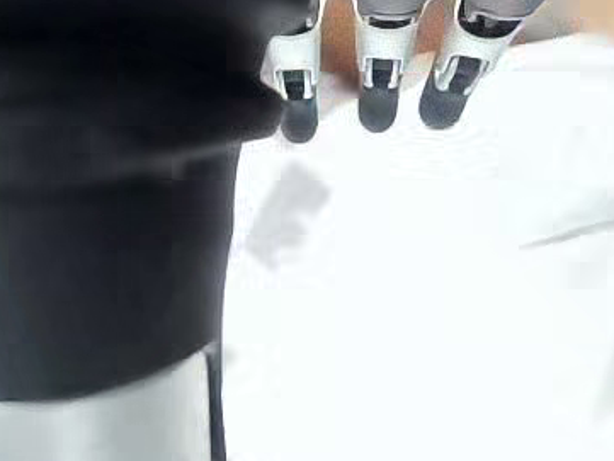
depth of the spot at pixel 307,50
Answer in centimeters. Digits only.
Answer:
14.9
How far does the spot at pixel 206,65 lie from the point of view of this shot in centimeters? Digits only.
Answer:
5.6
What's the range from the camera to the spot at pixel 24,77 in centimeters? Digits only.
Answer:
4.9
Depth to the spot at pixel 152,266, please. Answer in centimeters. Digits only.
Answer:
6.0
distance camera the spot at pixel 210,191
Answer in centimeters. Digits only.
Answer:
6.3
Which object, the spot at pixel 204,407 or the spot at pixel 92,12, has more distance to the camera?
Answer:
spot at pixel 204,407
